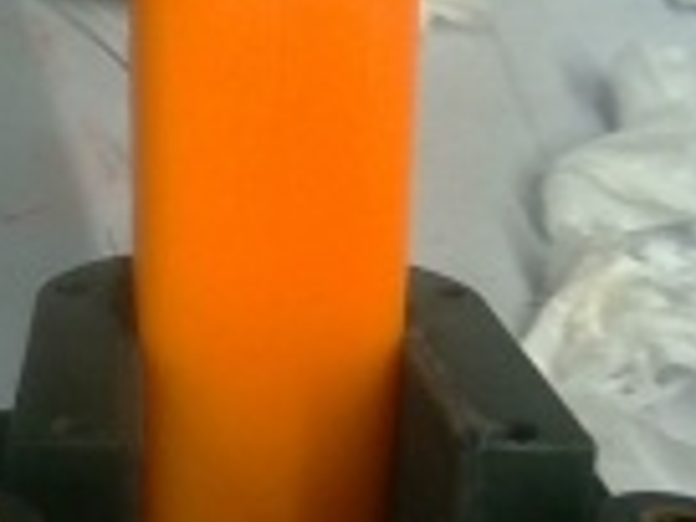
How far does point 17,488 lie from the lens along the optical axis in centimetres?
7.3

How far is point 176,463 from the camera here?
0.293ft

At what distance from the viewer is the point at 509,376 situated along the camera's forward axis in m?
0.09

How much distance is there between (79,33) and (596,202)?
10.7cm

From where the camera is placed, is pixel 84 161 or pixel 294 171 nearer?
pixel 294 171

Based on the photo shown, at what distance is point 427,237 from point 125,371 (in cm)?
13.9

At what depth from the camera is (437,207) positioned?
0.732 ft

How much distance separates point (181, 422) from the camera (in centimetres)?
8.9

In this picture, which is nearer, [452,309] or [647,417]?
[452,309]

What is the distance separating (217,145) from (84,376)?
20 millimetres

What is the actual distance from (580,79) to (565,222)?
0.123 feet

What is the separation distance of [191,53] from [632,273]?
0.15 metres

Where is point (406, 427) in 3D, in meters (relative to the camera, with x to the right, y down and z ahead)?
(0.004, 0.013, 0.090)

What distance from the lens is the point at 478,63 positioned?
9.42 inches

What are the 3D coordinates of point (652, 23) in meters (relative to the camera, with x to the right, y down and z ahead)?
(0.063, -0.050, 0.252)

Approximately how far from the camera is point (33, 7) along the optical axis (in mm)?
225

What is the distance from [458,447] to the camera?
0.08m

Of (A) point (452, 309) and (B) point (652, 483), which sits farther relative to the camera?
(B) point (652, 483)

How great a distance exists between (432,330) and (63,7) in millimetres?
158

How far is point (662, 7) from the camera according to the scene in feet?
0.83

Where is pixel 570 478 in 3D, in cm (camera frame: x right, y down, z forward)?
(1.5, 1.5, 7.8)
